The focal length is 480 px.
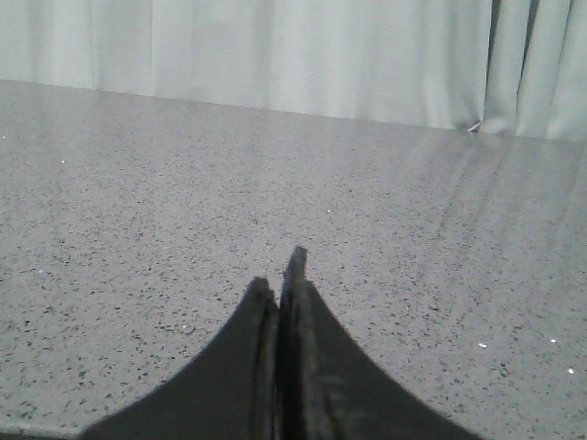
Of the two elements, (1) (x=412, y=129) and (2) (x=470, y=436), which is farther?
(1) (x=412, y=129)

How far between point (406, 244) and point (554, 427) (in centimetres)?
17.1

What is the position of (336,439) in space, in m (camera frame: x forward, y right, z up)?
(0.062, 0.005, -0.027)

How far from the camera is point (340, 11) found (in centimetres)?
71.4

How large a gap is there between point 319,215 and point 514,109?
518 millimetres

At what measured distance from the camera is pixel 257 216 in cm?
38.8

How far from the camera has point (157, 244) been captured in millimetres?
328

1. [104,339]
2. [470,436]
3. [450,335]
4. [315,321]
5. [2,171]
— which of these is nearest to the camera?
[470,436]

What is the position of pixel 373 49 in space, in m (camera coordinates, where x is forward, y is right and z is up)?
(0.734, 0.121, 0.259)

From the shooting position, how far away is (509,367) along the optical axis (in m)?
0.25

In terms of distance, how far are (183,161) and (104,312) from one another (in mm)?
262

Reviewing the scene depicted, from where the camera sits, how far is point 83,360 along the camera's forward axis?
223 millimetres

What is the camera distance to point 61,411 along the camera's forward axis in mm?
196

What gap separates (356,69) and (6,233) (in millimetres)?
569

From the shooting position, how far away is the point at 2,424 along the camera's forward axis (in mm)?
187

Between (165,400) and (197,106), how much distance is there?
0.71 metres

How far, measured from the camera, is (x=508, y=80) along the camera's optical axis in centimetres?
74.8

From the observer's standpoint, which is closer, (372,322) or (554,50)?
(372,322)

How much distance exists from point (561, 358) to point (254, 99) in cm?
60.4

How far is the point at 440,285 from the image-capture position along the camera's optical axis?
32.1cm

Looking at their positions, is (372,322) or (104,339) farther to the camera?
(372,322)

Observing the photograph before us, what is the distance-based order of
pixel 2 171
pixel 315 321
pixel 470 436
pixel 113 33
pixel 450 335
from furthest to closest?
pixel 113 33 > pixel 2 171 > pixel 450 335 > pixel 315 321 > pixel 470 436

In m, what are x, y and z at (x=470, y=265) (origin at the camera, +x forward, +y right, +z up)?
(0.351, 0.127, -0.032)
